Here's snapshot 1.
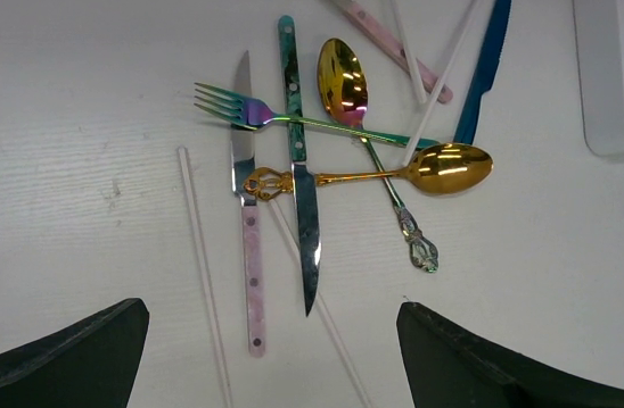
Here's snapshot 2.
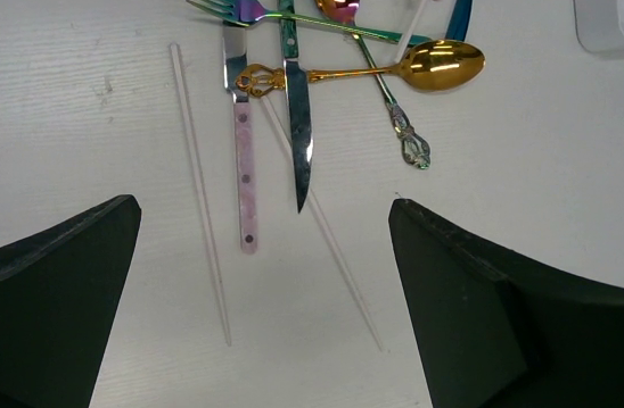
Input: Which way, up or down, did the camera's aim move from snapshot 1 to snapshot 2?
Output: Down
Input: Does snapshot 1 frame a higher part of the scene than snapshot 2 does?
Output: Yes
